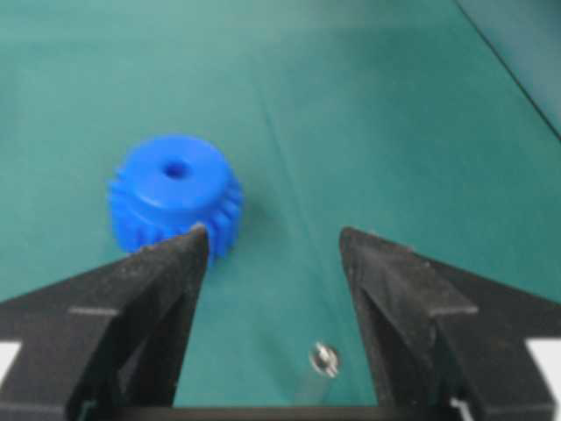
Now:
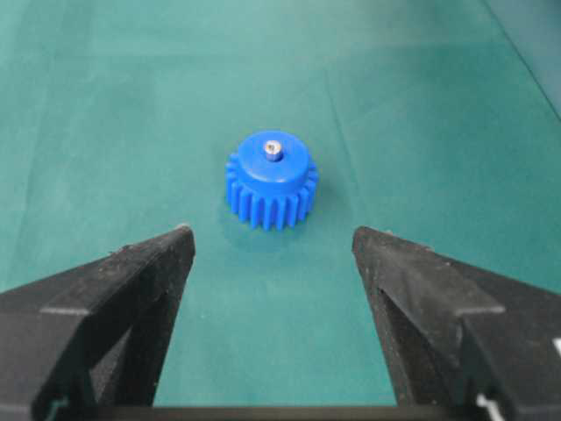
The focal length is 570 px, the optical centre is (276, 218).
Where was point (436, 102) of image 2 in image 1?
[390, 93]
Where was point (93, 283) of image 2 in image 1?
on the gripper
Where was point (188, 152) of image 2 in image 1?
[64, 167]
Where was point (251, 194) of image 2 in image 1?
[143, 226]
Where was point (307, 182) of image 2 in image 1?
[225, 205]
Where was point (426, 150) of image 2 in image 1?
[382, 153]
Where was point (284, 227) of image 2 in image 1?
hidden
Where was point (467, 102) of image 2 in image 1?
[427, 92]
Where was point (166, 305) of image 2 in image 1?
on the gripper
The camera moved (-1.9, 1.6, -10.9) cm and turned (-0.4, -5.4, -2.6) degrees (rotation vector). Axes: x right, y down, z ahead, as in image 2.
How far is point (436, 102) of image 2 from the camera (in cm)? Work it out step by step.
Match in image 1: (390, 93)
Lens distortion: small
With the camera's turn undone = (390, 93) rotated by (0.4, 5.4, 2.6) degrees = (453, 92)
Disparity in x = 453 - 436 = 17 px
Pixels from centre = 453 - 276 = 177 px
Depth = (focal length * move right - pixels from centre * move ahead) / disparity = (570 * (-1.9) - 177 * (-10.9)) / 17 = (-1083 - (-1929.3)) / 17 = 846.3 / 17 = 49.8 cm
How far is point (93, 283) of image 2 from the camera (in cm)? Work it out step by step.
Match in image 1: it moves with the camera, so can't triangulate
Estimated depth ~ 10.2 cm
